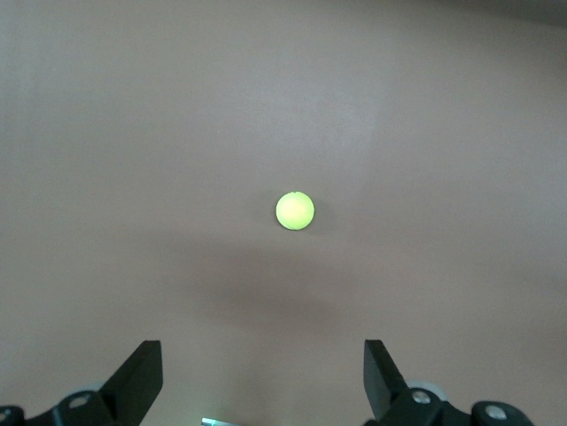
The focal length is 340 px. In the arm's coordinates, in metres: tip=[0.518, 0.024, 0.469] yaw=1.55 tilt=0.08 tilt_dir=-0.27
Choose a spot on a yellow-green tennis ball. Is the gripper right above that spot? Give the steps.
Yellow-green tennis ball: at (294, 209)
Spot straight below the gripper: (285, 212)
Error right in the image: about 0.016 m
Error up in the image: about 0.005 m
Image right, in the arm's axes = (cos(yaw), sin(yaw)) = (cos(1.55), sin(1.55)) = (0.021, 1.000)
Image up, in the arm's axes = (-sin(yaw), cos(yaw)) = (-1.000, 0.021)
Move = error right * image right + error up * image up = 0.016 * (0.021, 1.000) + 0.005 * (-1.000, 0.021) = (-0.005, 0.016) m
Target = tip + move = (0.518, 0.024) + (-0.005, 0.016) = (0.513, 0.040) m
Distance to move = sqrt((-0.005)^2 + 0.016^2) = 0.017 m
Lined up (within 0.02 m)? 0.017 < 0.02, so yes
